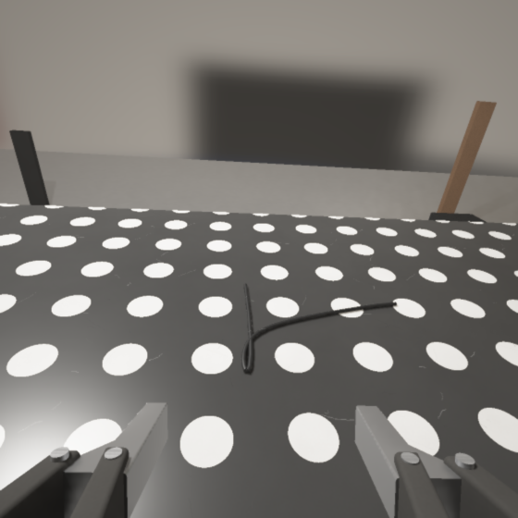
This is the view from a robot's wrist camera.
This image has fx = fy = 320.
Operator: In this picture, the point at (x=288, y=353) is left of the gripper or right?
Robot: right
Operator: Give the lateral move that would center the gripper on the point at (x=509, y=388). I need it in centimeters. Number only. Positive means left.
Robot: -16.4
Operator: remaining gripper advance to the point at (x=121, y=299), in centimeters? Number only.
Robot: 14.3
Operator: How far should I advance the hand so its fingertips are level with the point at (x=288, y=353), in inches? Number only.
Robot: 4.0
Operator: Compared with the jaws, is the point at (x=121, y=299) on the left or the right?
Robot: left
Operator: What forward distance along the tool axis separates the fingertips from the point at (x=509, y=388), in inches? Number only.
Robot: 3.5
